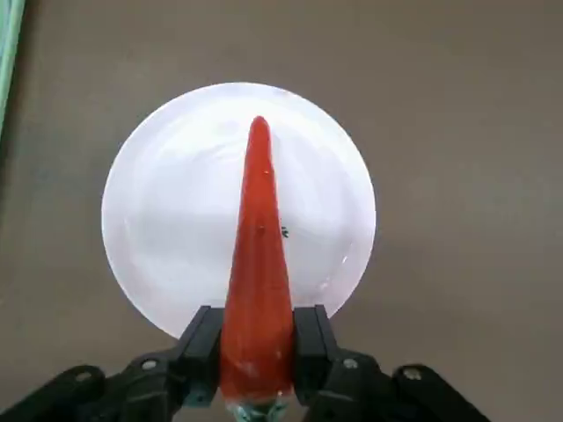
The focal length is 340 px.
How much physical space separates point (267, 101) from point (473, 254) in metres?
0.201

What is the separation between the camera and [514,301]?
281 millimetres

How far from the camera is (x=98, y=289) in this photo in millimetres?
235

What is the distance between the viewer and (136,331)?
0.791ft

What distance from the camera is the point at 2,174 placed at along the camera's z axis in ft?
0.725

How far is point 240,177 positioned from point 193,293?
88 mm

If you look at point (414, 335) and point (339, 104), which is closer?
point (339, 104)

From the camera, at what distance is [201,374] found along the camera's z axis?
10.2 cm

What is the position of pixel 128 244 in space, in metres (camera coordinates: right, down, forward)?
(-0.103, 0.020, 0.224)

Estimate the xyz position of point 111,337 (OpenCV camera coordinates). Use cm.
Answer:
(-12.2, 8.7, 23.9)

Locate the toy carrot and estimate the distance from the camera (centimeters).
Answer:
[259, 264], 13.5 centimeters

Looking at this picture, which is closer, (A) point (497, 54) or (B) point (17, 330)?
(B) point (17, 330)

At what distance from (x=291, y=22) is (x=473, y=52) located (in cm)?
14.2

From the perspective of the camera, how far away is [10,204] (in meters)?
0.223

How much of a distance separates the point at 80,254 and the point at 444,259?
0.885 ft

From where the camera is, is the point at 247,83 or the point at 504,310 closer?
the point at 247,83

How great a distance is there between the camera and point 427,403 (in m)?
0.084

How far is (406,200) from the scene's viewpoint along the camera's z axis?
0.855 ft
